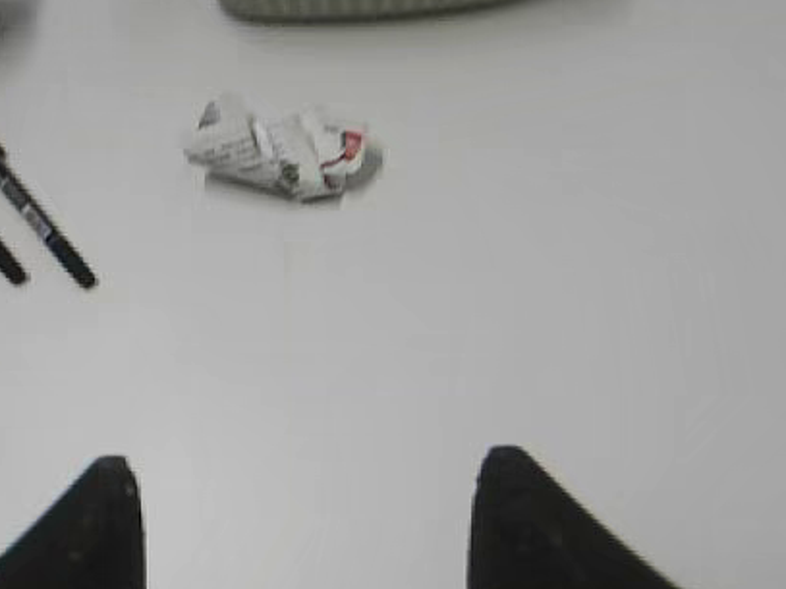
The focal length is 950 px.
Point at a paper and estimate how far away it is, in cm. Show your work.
Position in the image: (277, 149)
Edges: (271, 194), (294, 115)
Apparent size = sqrt((294 - 271)^2 + (194 - 115)^2) = 82 px
True size: about 3.6 cm
Depth = focal length * true size / apparent size = 950 * 3.6 / 82 = 41.7 cm
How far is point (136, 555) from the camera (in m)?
0.116
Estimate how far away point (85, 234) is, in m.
0.419
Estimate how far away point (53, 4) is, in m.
0.504
